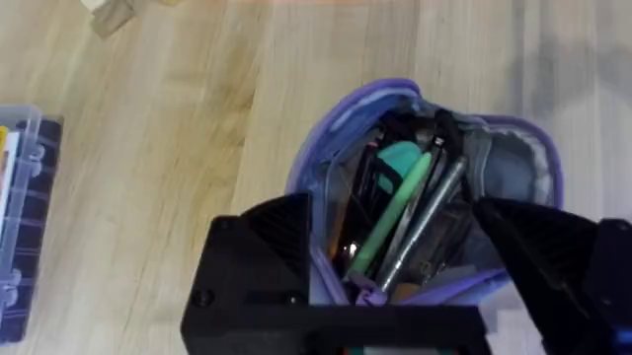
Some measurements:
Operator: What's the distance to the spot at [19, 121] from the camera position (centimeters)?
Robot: Around 30.3 centimeters
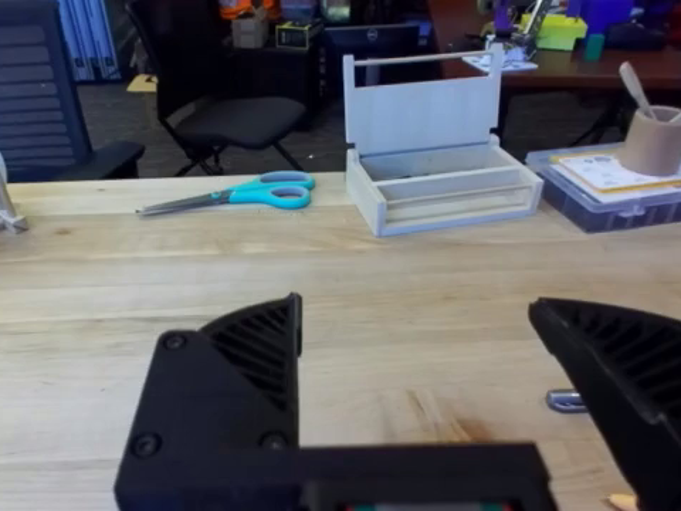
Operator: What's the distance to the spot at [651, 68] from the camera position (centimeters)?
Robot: Around 140.5 centimeters
